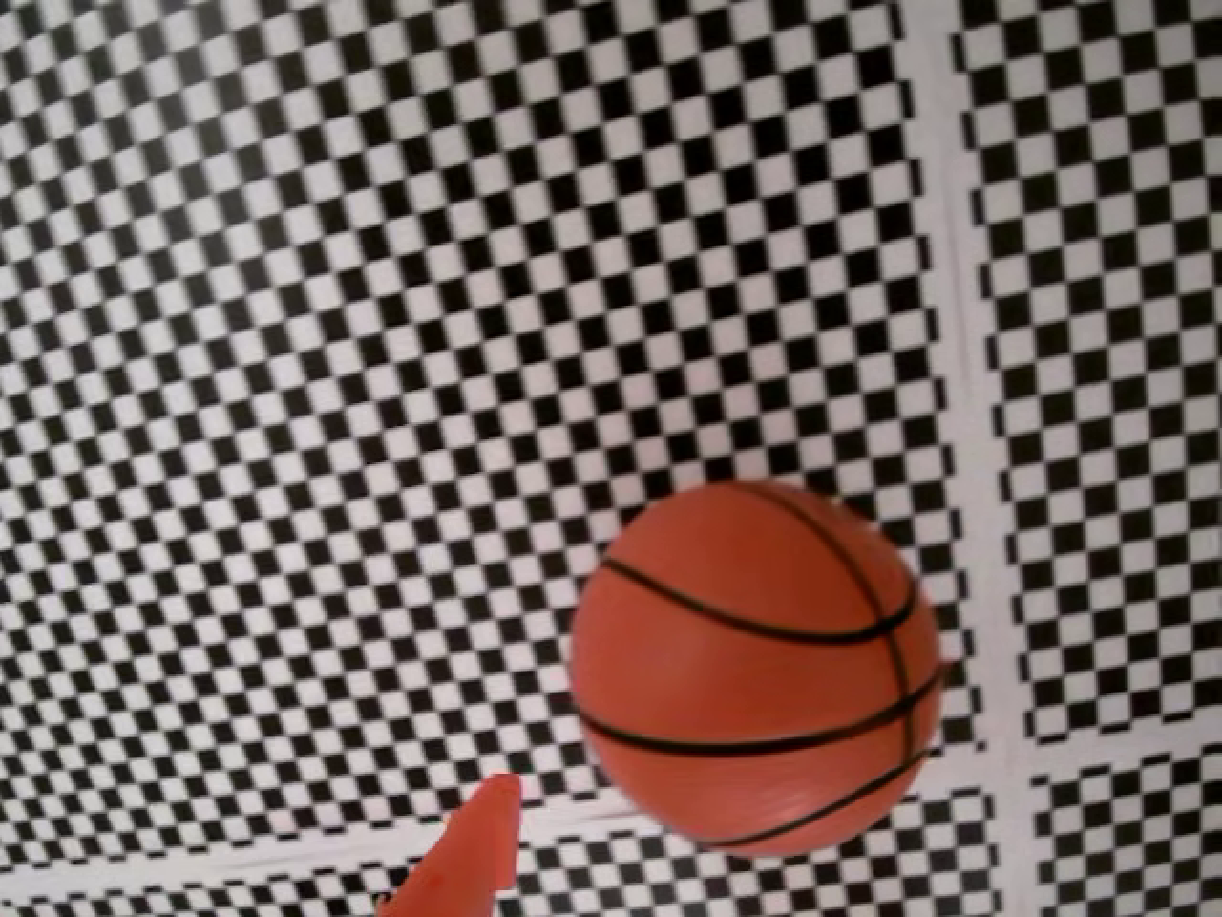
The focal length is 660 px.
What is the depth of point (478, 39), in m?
0.131
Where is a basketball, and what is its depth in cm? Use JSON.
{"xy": [757, 658], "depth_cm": 9.3}
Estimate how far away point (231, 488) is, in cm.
15.8
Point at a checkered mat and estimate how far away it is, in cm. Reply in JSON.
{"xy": [285, 383], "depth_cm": 15.1}
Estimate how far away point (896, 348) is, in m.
0.138
